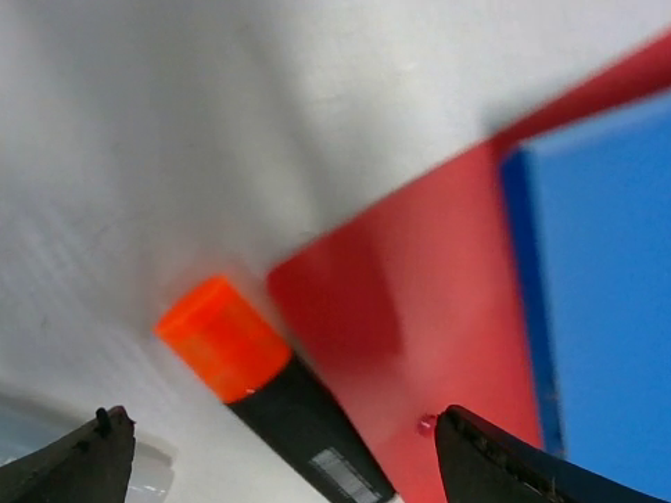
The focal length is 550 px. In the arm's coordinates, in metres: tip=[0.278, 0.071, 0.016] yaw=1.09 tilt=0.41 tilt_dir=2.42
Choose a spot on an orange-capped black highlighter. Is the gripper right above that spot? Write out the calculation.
Orange-capped black highlighter: pixel (269, 390)
Spot straight below the gripper: (277, 390)
Gap right in the image ≈ -0.002 m
Gap up in the image ≈ 0.000 m
Image right, in the arm's axes = (cos(yaw), sin(yaw)) = (cos(1.09), sin(1.09)) = (0.462, 0.887)
Image up, in the arm's axes = (-sin(yaw), cos(yaw)) = (-0.887, 0.462)
Move = gap right × image right + gap up × image up = -0.002 × (0.462, 0.887) + 0.000 × (-0.887, 0.462) = (-0.001, -0.002) m
New position = tip + move = (0.278, 0.071) + (-0.001, -0.002) = (0.277, 0.069) m
Distance to move = √((-0.001)² + (-0.002)²) = 0.002 m
Lined up (within 0.02 m)? 0.002 < 0.02, so yes
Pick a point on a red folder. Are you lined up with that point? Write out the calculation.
Red folder: pixel (422, 297)
Spot straight below the gripper: (277, 390)
Gap right in the image ≈ 0.046 m
Gap up in the image ≈ 0.023 m
Image right, in the arm's axes = (cos(yaw), sin(yaw)) = (cos(1.09), sin(1.09)) = (0.462, 0.887)
Image up, in the arm's axes = (-sin(yaw), cos(yaw)) = (-0.887, 0.462)
Move = gap right × image right + gap up × image up = 0.046 × (0.462, 0.887) + 0.023 × (-0.887, 0.462) = (0.001, 0.051) m
New position = tip + move = (0.278, 0.071) + (0.001, 0.051) = (0.279, 0.122) m
Distance to move = √(0.001² + 0.051²) = 0.051 m
Lined up (within 0.02 m)? 0.051 ≥ 0.02, so no
